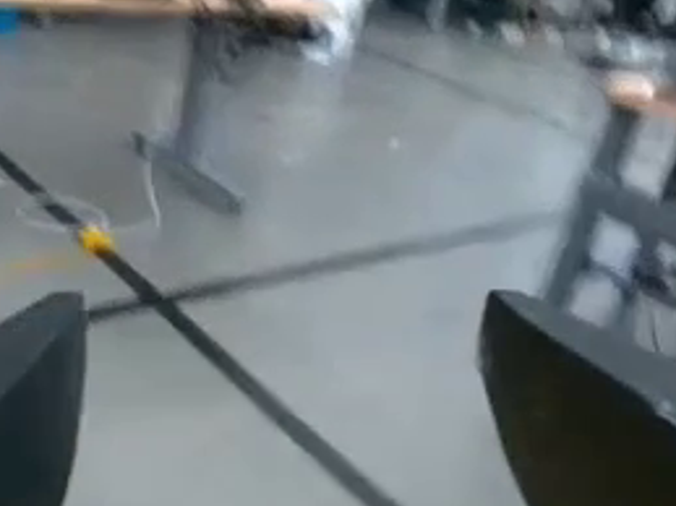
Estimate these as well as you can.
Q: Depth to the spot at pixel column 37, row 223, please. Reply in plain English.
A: Approximately 261 centimeters.
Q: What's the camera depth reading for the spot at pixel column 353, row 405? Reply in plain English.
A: Its depth is about 215 centimeters.
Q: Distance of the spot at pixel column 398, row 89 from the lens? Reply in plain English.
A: Depth: 514 centimeters.
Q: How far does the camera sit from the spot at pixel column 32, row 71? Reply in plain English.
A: I'd estimate 393 centimeters.
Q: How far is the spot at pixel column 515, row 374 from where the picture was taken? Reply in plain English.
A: Approximately 10 centimeters.
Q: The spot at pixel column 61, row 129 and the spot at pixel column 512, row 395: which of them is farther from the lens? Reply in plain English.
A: It would be the spot at pixel column 61, row 129.
